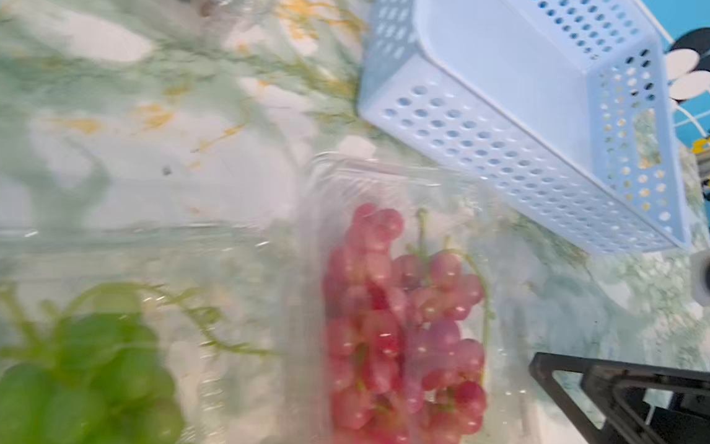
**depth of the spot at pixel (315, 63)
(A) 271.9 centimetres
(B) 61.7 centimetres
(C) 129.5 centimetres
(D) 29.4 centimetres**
(D) 29.4 centimetres

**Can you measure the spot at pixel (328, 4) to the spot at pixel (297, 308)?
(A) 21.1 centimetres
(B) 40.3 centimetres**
(A) 21.1 centimetres

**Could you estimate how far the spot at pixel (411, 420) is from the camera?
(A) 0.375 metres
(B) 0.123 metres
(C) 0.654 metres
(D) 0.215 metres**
(D) 0.215 metres

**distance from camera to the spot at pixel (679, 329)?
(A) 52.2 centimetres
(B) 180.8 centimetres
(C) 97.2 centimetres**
(A) 52.2 centimetres

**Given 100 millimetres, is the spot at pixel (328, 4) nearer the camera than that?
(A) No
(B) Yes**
(A) No

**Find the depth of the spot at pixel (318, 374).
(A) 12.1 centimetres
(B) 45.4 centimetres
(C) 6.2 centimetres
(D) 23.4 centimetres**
(D) 23.4 centimetres

